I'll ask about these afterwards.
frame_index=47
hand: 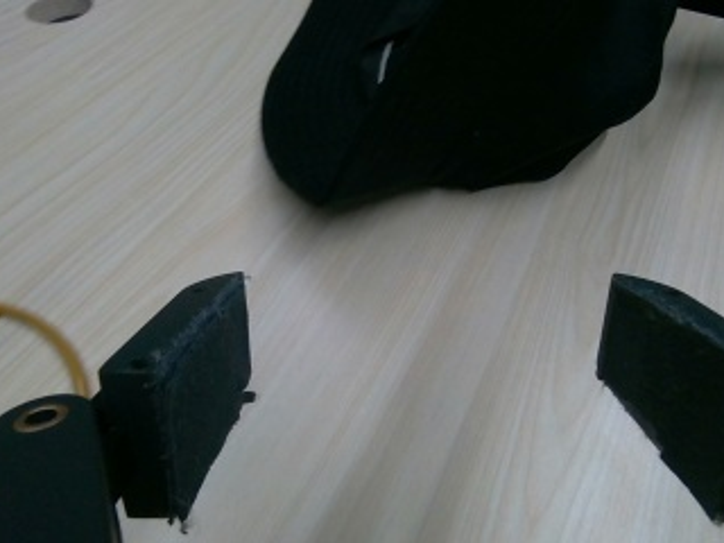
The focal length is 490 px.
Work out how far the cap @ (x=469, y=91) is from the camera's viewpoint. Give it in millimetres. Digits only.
228
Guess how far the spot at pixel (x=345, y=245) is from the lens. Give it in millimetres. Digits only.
258
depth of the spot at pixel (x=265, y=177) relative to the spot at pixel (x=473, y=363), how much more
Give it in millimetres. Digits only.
66
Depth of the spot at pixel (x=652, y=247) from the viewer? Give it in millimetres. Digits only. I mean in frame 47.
258
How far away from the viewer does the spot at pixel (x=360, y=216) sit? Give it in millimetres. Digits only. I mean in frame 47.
269
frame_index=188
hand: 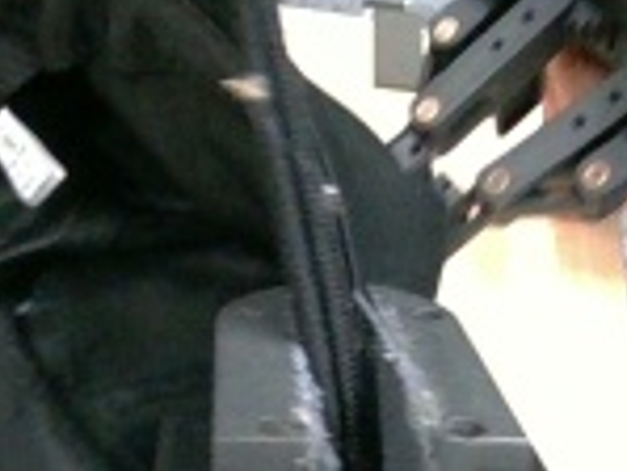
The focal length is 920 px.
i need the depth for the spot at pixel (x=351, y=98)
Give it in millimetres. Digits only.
362
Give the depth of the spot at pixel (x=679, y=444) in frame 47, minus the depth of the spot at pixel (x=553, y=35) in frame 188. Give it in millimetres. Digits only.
-163
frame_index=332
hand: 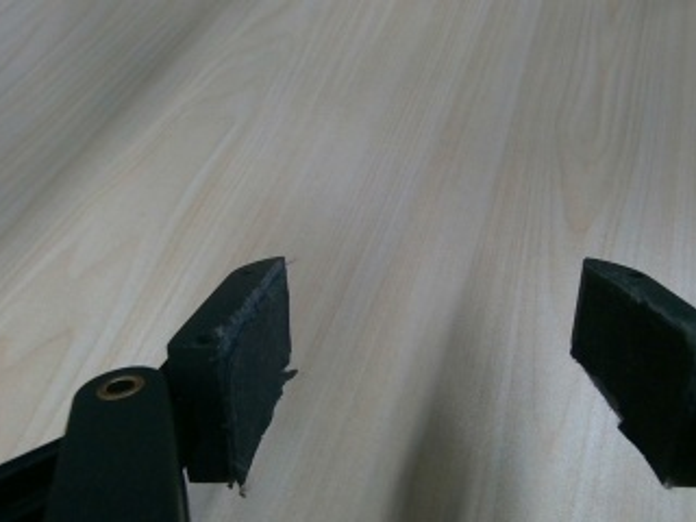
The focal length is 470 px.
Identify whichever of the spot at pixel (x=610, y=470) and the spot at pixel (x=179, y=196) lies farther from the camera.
spot at pixel (x=179, y=196)
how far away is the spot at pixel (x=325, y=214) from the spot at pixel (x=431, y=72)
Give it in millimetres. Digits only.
100
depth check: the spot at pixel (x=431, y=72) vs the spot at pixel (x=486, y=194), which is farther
spot at pixel (x=431, y=72)
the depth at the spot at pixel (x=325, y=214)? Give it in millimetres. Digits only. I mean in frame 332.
194
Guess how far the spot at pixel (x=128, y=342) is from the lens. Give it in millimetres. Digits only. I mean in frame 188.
255
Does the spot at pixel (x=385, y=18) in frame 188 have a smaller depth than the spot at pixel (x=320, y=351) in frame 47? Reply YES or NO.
NO
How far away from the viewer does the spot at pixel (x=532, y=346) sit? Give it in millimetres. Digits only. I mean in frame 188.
306
